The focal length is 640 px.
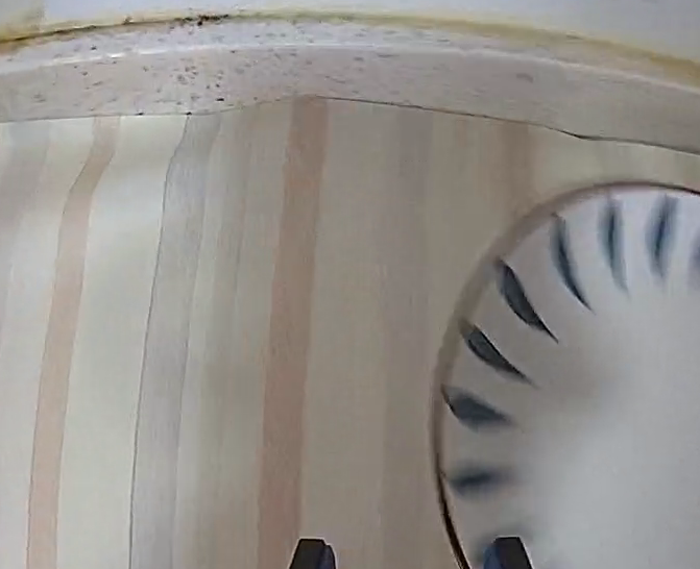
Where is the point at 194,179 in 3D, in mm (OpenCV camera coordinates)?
(-57, -40, 230)

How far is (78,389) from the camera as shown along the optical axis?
0.203 metres

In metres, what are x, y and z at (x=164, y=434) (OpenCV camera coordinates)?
(-0.061, 0.047, 0.198)

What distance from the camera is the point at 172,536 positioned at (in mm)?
187

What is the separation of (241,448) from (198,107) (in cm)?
13.2

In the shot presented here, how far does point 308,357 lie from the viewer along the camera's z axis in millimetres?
208

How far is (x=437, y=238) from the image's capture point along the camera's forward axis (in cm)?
22.5

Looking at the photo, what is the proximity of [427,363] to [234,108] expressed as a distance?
12.5cm

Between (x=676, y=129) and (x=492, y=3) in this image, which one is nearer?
(x=492, y=3)

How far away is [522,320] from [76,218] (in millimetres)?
167

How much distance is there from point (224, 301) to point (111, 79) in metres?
0.100

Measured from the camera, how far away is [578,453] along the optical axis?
0.651 feet

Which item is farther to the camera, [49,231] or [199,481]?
[49,231]

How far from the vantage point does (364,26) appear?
21.6 cm

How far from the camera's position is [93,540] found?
185 mm

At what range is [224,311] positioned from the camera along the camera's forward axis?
213mm
